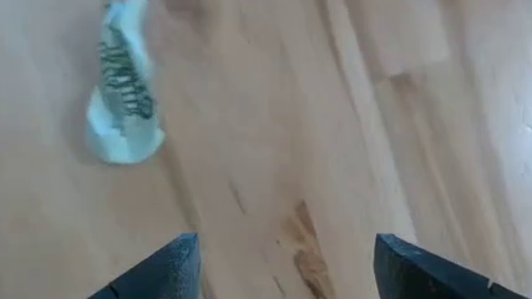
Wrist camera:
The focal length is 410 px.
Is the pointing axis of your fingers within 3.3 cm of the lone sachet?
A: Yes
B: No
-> B
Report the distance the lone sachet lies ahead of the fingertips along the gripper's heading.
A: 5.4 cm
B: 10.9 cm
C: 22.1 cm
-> A
